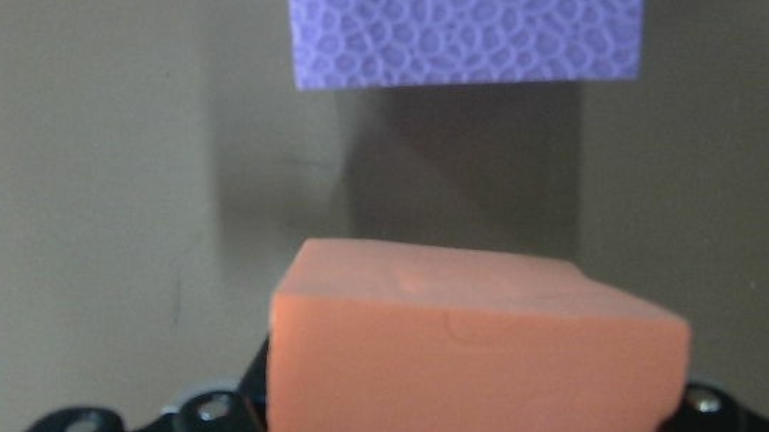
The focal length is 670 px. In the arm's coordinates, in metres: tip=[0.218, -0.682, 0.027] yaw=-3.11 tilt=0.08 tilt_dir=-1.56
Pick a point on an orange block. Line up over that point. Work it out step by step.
Orange block: at (452, 383)
Going straight down, the gripper lands at: (437, 336)
Offset right in the image: about -0.001 m
Offset up in the image: about 0.015 m, after correcting for the viewing angle (in raw pixels, the point is below the landing spot)
Image right, in the arm's axes = (cos(yaw), sin(yaw)) = (cos(-3.11), sin(-3.11)) = (-1.000, -0.032)
Image up, in the arm's axes = (-sin(yaw), cos(yaw)) = (0.032, -1.000)
Move = offset right * image right + offset up * image up = -0.001 * (-1.000, -0.032) + 0.015 * (0.032, -1.000) = (0.001, -0.015) m
Goal = tip + move = (0.218, -0.682) + (0.001, -0.015) = (0.219, -0.697) m
Distance to move = sqrt(0.001^2 + (-0.015)^2) = 0.015 m
Lined up before the move (within 0.02 m)? 0.015 < 0.02, so yes
